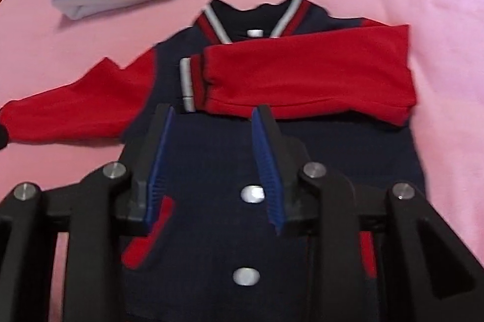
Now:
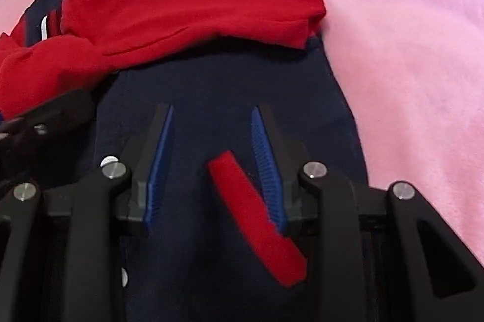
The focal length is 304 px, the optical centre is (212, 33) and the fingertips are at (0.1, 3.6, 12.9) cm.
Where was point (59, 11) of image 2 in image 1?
[201, 58]
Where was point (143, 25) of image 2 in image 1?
[278, 88]
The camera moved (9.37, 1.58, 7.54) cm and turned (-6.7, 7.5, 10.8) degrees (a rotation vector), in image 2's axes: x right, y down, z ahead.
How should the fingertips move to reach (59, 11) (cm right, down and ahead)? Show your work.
In image 1: (201, 58)
Lens distortion: too large to triangulate
Depth ≈ 27.6 cm
Right of the camera ≈ -15.3 cm
Down from the camera ≈ -2.3 cm
From the fingertips = (right, down, depth) - fingertips = (-15.3, -2.3, 27.6) - (0.1, 3.6, 12.9) = (-15.4, -5.9, 14.7) cm
Between the fingers? no
